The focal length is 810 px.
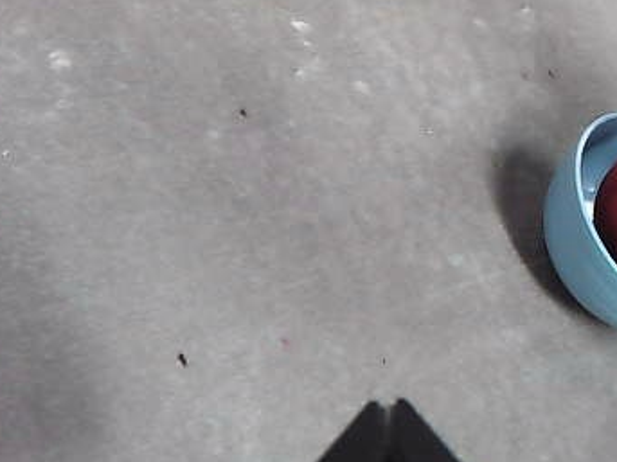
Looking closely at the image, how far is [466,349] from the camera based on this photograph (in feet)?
1.25

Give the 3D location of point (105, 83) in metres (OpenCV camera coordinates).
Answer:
(-0.087, -0.063, 0.362)

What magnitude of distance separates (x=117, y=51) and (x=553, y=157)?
0.25 m

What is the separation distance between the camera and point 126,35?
0.38 m

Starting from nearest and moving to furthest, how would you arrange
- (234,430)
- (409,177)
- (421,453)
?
(421,453), (234,430), (409,177)

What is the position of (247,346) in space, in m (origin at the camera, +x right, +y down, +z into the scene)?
(-0.025, 0.047, 0.336)

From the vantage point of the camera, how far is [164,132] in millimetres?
363

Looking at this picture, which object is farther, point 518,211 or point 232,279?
point 518,211

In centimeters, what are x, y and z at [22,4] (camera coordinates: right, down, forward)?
(-12.0, -9.6, 36.2)

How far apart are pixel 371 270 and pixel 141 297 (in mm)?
107

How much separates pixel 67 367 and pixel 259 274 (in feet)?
0.28

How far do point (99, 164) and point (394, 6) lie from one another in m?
0.21

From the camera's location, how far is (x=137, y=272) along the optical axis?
0.33m

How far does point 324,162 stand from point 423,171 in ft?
0.19

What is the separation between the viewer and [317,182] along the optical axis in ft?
1.27

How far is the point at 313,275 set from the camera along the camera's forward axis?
0.36m

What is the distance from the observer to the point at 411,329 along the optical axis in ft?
1.22

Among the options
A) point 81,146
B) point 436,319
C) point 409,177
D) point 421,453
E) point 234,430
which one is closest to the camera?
point 421,453

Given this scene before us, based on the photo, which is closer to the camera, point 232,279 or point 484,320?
point 232,279

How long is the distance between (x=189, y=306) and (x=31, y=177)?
3.09 inches

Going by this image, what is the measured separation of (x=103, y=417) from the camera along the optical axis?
301 mm

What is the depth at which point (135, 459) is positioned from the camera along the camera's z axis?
11.79 inches
